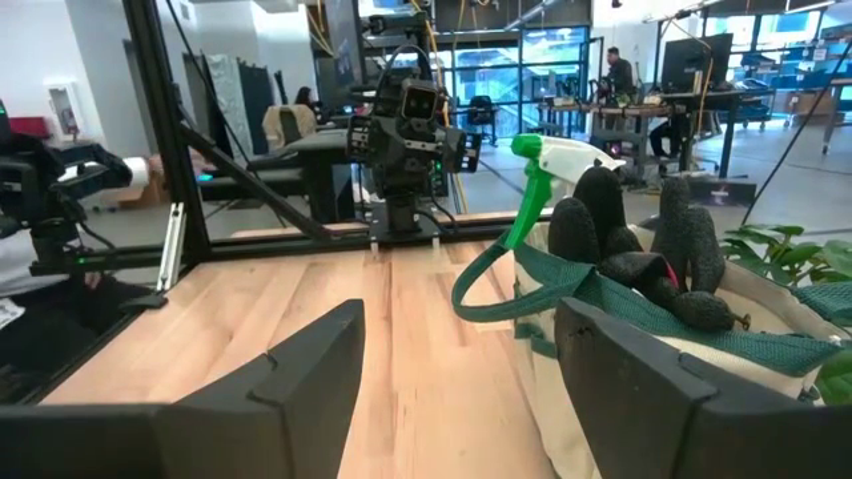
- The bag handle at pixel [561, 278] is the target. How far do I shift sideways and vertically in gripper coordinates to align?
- Right 0.068 metres, down 0.051 metres.
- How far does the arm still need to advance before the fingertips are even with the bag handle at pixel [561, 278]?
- Approximately 0.129 metres.
